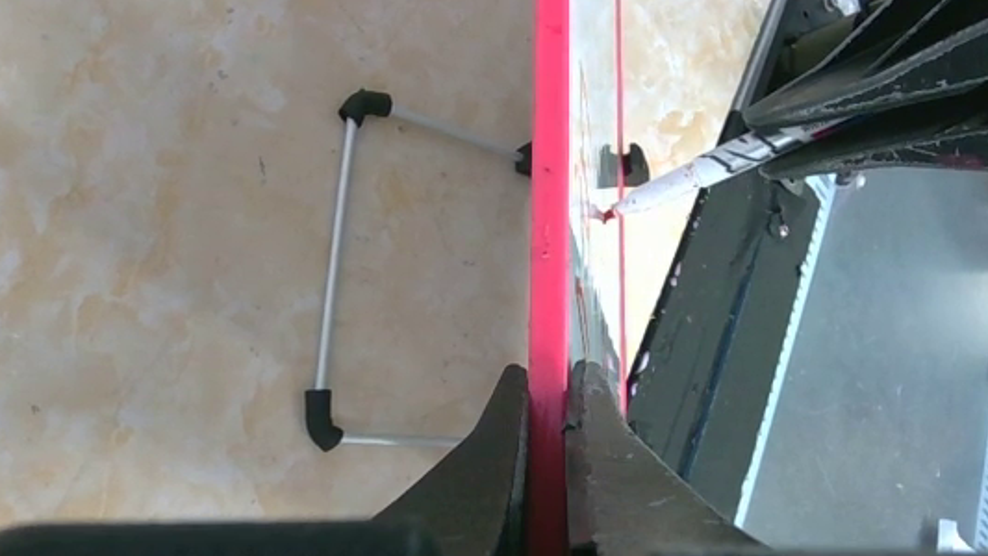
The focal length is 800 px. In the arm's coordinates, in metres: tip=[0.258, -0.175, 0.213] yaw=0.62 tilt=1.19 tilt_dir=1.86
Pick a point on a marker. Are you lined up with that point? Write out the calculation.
Marker: pixel (755, 149)
Going straight down, the gripper lands at: (215, 412)
Error right in the image ≈ 0.101 m
Error up in the image ≈ 0.079 m
Image right, in the arm's axes = (cos(yaw), sin(yaw)) = (cos(0.62), sin(0.62)) = (0.814, 0.581)
Image up, in the arm's axes = (-sin(yaw), cos(yaw)) = (-0.581, 0.814)
Move = error right × image right + error up × image up = 0.101 × (0.814, 0.581) + 0.079 × (-0.581, 0.814) = (0.036, 0.123) m
Target = tip + move = (0.258, -0.175) + (0.036, 0.123) = (0.294, -0.052) m
Distance to move = √(0.036² + 0.123²) = 0.128 m
Lined up (within 0.02 m)? 0.128 ≥ 0.02, so no
